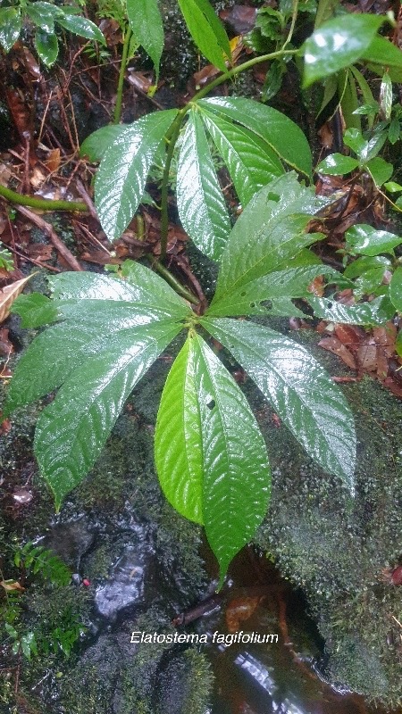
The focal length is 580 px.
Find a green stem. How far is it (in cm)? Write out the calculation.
Pixel: (164, 178)
Endpoints: (161, 259), (180, 109)
Span in the image = sqrt((180 - 161)**2 + (259 - 109)**2) = 151 px
Real span ~ 11.0 cm
Depth = focal length * real span / span in the image = 580 * 11.0 / 151 = 42.3 cm
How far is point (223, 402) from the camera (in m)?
0.349
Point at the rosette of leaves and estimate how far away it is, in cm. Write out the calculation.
Pixel: (195, 379)
Endpoints: (5, 411), (334, 279)
Span in the image = sqrt((334 - 5)**2 + (411 - 279)**2) = 354 px
Real span ~ 21.6 cm
Depth = focal length * real span / span in the image = 580 * 21.6 / 354 = 35.4 cm
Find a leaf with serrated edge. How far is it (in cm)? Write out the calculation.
Pixel: (229, 458)
Endpoints: (198, 335), (221, 583)
Span in the image = sqrt((221 - 198)**2 + (583 - 335)**2) = 249 px
Real span ~ 14.6 cm
Depth = focal length * real span / span in the image = 580 * 14.6 / 249 = 34.0 cm
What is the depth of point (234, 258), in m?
0.380
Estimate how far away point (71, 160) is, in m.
0.574
